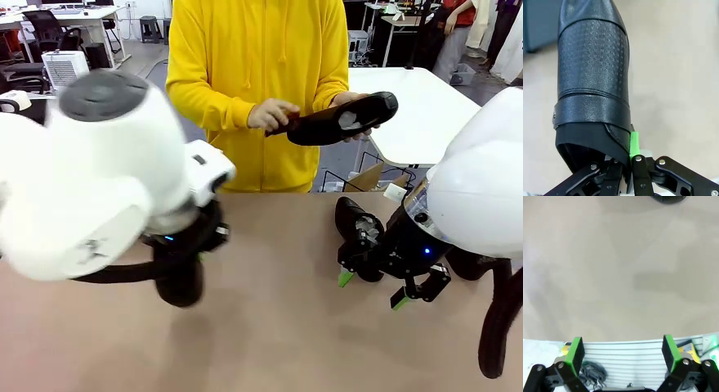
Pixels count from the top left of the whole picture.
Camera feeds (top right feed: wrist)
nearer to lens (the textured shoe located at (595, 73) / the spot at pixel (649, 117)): The textured shoe located at (595, 73).
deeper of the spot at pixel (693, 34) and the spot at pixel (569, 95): The spot at pixel (693, 34).
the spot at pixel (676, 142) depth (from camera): 0.331m.
